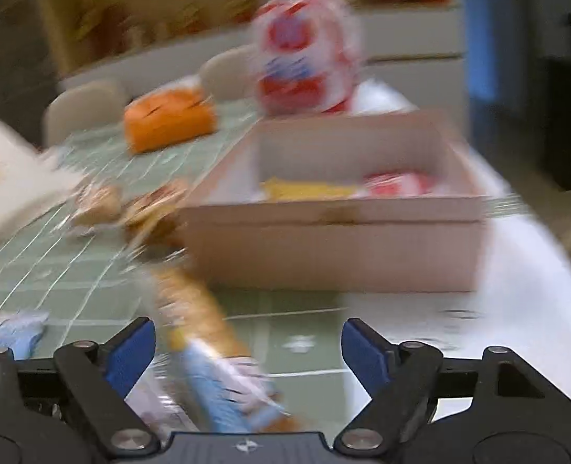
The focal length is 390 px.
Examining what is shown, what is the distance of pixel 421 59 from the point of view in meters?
1.29

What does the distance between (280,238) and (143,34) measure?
5.139 ft

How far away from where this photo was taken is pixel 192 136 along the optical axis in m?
0.63

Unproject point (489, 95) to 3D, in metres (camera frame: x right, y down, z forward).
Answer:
(1.768, -1.144, 2.882)

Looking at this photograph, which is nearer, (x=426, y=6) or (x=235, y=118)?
(x=235, y=118)

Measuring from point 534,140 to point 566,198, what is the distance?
33.80 inches

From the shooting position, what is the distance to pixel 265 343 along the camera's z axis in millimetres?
224

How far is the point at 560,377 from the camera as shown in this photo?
15.7cm

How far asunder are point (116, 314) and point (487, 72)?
3456 mm

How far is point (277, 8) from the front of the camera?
1.832 feet

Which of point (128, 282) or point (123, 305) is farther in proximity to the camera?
point (128, 282)

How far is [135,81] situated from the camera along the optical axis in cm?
140.4

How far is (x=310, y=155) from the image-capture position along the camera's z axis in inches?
15.92

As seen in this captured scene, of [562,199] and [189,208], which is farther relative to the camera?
[562,199]

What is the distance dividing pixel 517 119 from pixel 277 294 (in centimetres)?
323.4

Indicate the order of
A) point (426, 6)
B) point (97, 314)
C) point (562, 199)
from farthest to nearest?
point (562, 199) > point (426, 6) > point (97, 314)

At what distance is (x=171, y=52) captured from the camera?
1.35 meters

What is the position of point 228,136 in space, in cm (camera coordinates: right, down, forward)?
(-9.1, -15.4, 61.7)

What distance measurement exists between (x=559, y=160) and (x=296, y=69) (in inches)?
76.98

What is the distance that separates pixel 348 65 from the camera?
21.94 inches

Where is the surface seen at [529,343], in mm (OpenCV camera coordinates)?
(140, 62, 185)

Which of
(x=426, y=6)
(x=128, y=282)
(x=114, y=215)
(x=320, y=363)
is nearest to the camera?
(x=320, y=363)

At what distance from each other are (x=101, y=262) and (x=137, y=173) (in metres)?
0.23
